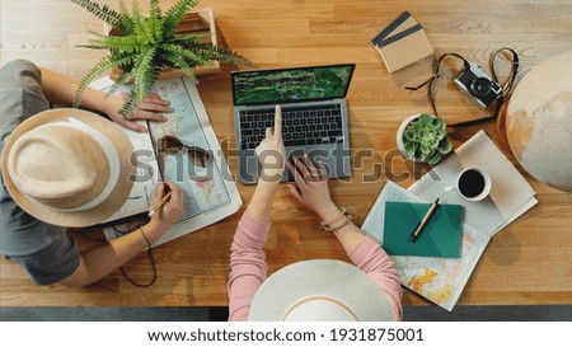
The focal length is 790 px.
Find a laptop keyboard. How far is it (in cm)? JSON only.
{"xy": [294, 126], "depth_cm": 212.4}
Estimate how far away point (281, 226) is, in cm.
214.9
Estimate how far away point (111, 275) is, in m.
2.128
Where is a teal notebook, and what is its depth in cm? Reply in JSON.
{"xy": [431, 234], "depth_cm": 213.8}
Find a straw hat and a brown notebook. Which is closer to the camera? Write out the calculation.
Straw hat: pixel (319, 295), depth ≈ 177.2 cm
Brown notebook: pixel (402, 42), depth ≈ 215.0 cm
Comparison: 177.2 < 215.0
Closer to the camera: straw hat
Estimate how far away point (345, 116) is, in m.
2.137
